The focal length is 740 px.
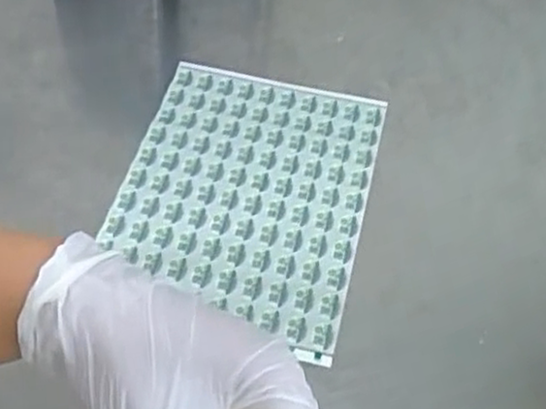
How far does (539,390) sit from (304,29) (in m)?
0.423

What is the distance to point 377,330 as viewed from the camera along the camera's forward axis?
57.0cm

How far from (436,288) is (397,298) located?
1.33 inches

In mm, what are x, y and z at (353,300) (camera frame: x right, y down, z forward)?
(63, 76, 587)

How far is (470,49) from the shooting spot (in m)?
0.751

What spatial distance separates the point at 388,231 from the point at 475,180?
0.324 feet

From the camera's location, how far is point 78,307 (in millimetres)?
267

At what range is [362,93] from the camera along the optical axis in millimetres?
723

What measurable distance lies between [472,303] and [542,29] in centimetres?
33.1

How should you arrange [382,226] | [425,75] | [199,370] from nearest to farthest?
[199,370] < [382,226] < [425,75]

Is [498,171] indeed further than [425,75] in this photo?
No

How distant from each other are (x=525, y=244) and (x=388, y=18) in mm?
289

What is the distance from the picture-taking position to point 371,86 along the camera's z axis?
730mm

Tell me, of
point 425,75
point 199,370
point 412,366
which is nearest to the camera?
point 199,370

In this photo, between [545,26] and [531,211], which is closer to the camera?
[531,211]

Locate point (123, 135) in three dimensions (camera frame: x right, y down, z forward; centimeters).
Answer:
(-13.7, -6.4, 68.0)

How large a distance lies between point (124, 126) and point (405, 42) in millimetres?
298

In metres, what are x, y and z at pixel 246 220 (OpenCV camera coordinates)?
(-0.022, 0.014, 0.629)

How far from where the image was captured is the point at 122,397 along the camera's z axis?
0.260 meters

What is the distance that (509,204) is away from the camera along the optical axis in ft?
2.117

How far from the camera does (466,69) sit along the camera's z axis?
2.427 ft

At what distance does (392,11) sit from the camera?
778 millimetres

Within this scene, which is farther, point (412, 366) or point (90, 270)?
point (412, 366)
